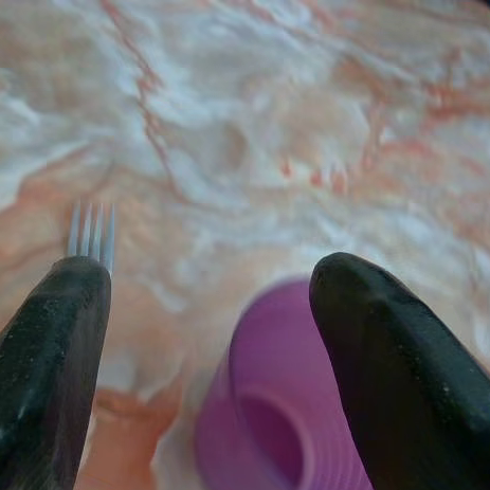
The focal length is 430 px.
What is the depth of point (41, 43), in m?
0.349
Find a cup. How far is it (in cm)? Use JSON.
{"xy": [266, 424], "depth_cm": 19.4}
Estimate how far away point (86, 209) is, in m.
0.251
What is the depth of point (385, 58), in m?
0.492
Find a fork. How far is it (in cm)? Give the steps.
Position in the image: (93, 230)
Edge pixels: (69, 236), (113, 240)
Apparent size = √((113 - 69)² + (240 - 236)²) = 44 px
True size ≈ 2.4 cm
Depth = focal length × true size / apparent size = 430 × 2.4 / 44 = 23.5 cm
